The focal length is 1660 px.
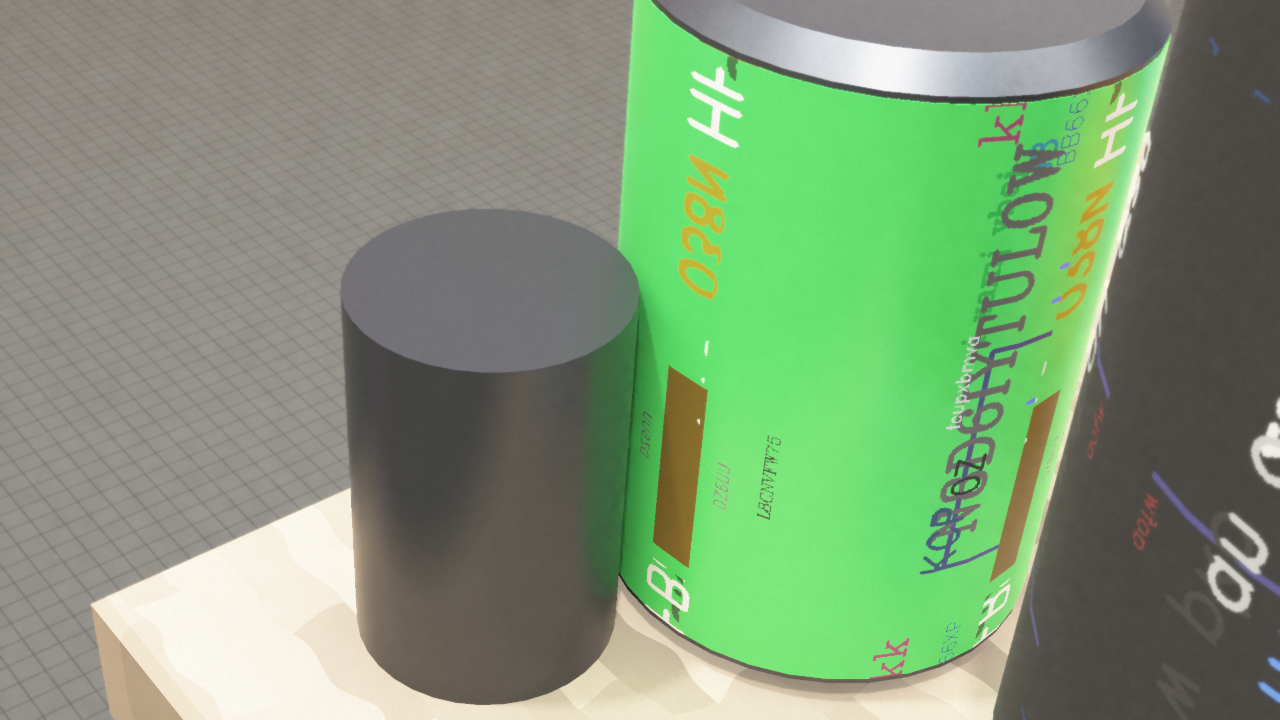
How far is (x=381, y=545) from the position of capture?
0.247 metres

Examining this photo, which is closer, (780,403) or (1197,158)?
(1197,158)

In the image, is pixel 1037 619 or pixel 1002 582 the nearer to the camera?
pixel 1037 619

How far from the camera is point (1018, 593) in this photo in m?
0.277

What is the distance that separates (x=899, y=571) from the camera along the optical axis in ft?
0.814

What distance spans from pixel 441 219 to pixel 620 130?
1947 mm

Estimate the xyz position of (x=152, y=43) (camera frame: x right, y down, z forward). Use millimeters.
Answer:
(-674, -437, 2300)

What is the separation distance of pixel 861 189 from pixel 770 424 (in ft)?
0.133

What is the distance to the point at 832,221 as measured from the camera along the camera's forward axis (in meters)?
0.214

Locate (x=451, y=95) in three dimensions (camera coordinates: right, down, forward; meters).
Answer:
(-0.253, -0.354, 2.229)

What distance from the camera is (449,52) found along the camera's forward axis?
233.6cm

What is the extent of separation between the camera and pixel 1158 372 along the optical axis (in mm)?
146

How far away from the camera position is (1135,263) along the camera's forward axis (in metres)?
0.152

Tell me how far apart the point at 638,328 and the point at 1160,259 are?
11.3 cm

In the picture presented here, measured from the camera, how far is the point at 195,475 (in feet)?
5.136

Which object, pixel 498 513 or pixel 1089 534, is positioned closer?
pixel 1089 534

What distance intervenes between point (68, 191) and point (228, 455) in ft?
1.811

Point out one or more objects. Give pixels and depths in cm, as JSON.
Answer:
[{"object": "cylinder", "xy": [487, 449], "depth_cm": 22.9}]
